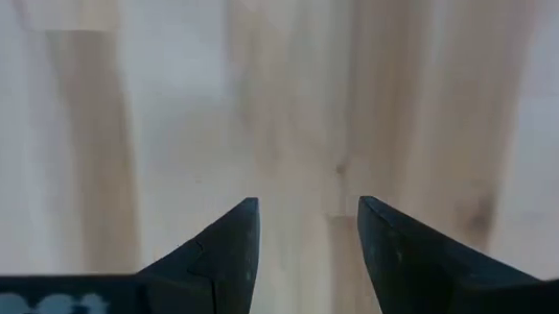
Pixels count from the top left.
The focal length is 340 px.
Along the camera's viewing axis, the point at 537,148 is 15.8 cm out.
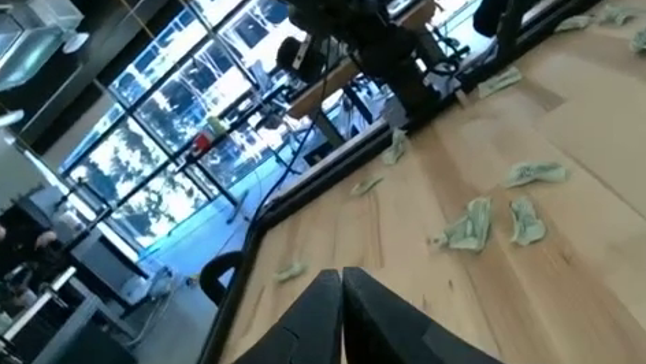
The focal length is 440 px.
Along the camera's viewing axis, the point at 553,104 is 49.9 cm out.
